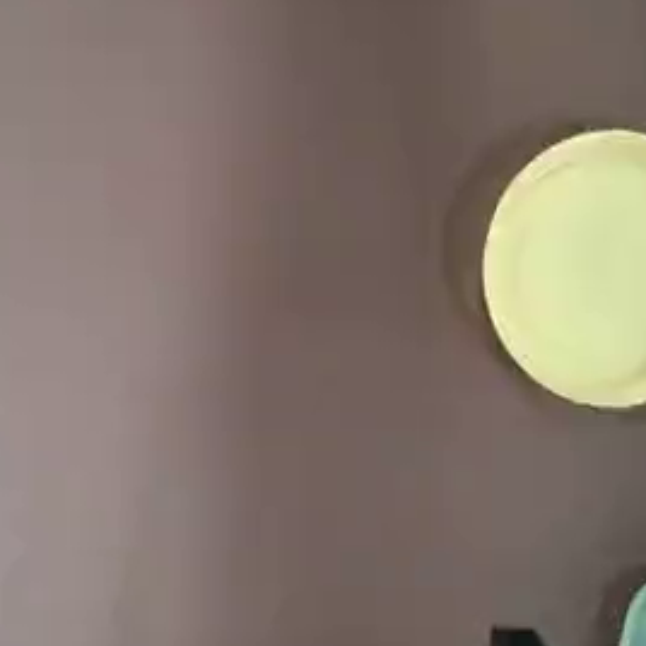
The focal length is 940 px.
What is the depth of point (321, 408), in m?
0.624
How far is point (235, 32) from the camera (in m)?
0.609
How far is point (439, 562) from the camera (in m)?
0.637
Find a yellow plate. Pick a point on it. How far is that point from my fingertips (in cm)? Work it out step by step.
Where the fingertips would meet: pixel (219, 642), depth ≈ 15.6 cm
Yellow plate: pixel (615, 242), depth ≈ 64.2 cm
Ahead = object depth - fingertip depth = 64.2 - 15.6 = 48.6 cm
Right of the fingertips ≈ 24.6 cm
Down from the fingertips ≈ -11.7 cm
Distance = sqrt(ahead^2 + right^2 + down^2) = sqrt(48.6^2 + 24.6^2 + (-11.7)^2) = 55.7 cm
